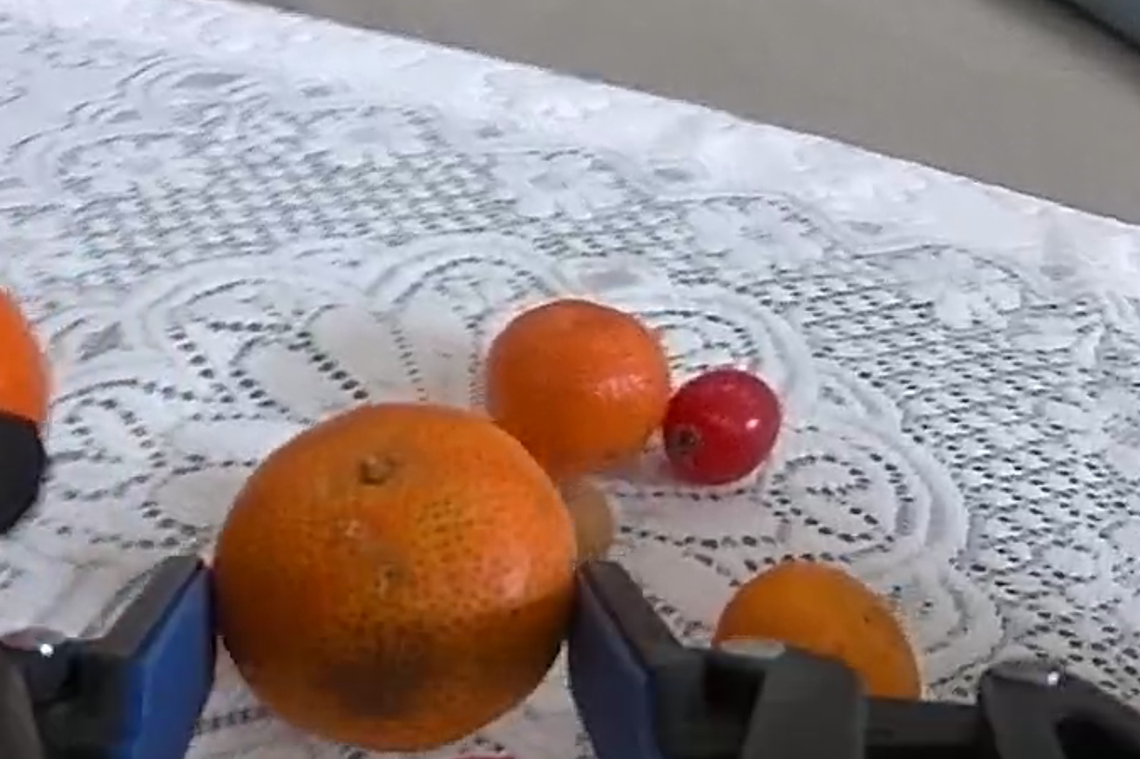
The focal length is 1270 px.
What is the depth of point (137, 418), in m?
0.33
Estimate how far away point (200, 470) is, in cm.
31.3
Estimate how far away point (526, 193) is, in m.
0.46
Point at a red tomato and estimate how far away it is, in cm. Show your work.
Pixel: (723, 423)
Edge pixels: (722, 367), (722, 487)
Span in pixels = 487 - 367 = 120 px
Actual span ≈ 3.0 cm
Distance = focal length * actual span / span in pixels = 1270 * 3.0 / 120 = 31.8 cm
